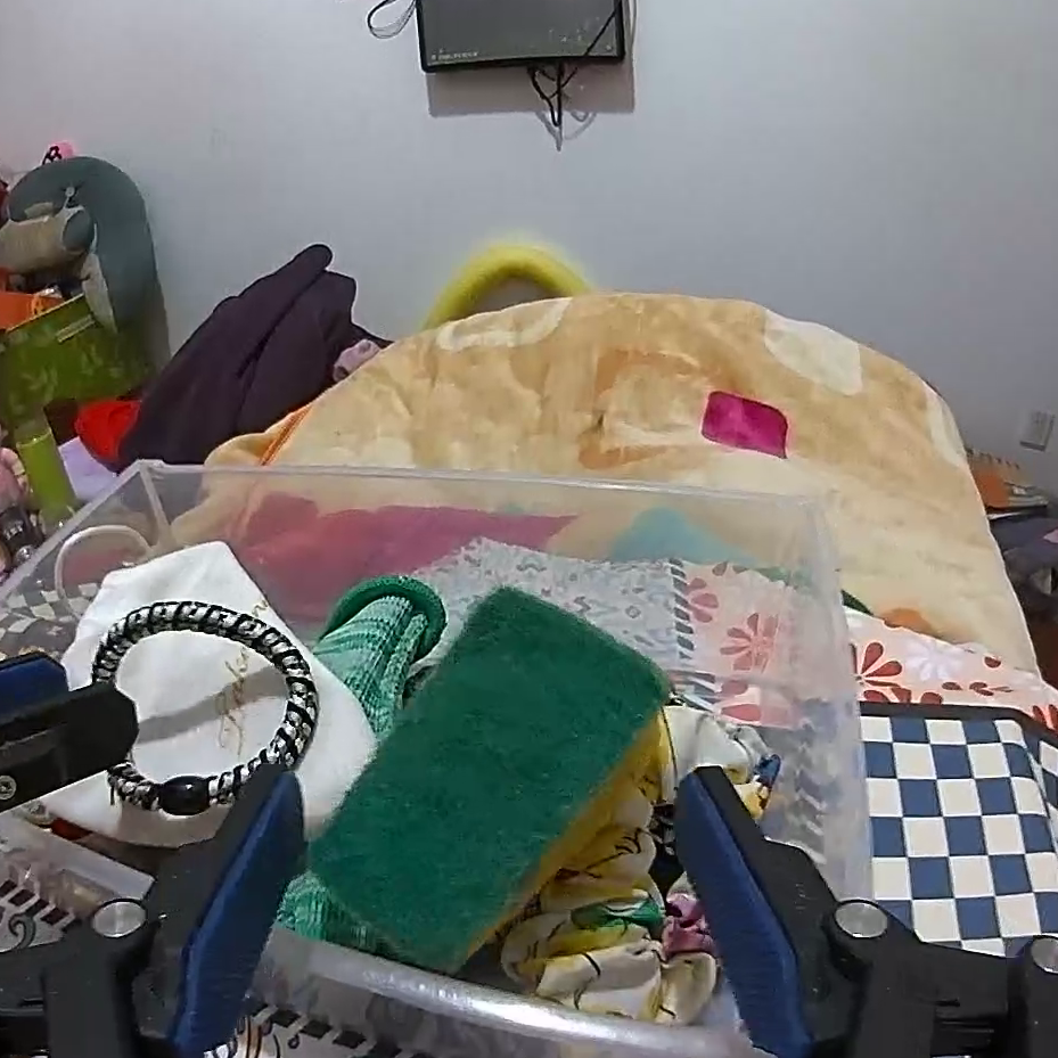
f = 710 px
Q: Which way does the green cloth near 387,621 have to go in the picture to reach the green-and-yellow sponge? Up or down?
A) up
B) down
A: B) down
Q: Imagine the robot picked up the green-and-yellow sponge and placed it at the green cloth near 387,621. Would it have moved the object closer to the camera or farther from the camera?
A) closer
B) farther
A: B) farther
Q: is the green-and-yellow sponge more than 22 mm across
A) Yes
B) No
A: A) Yes
